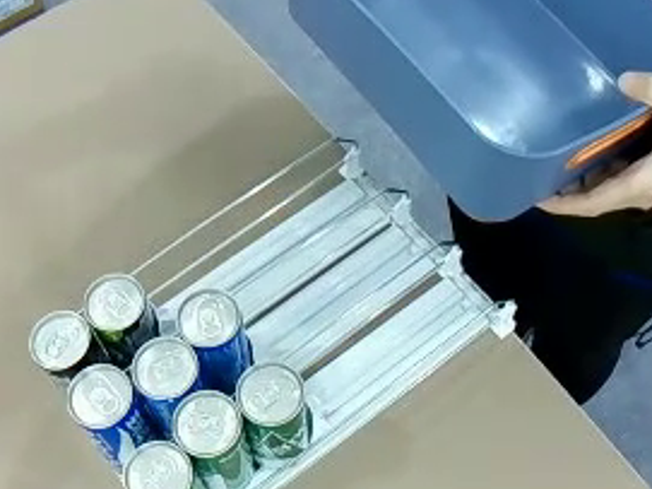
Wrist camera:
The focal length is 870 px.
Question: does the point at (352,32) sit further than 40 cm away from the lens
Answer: Yep.

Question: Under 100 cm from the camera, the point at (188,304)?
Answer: Yep.

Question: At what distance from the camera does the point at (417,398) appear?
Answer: 77.8 cm.

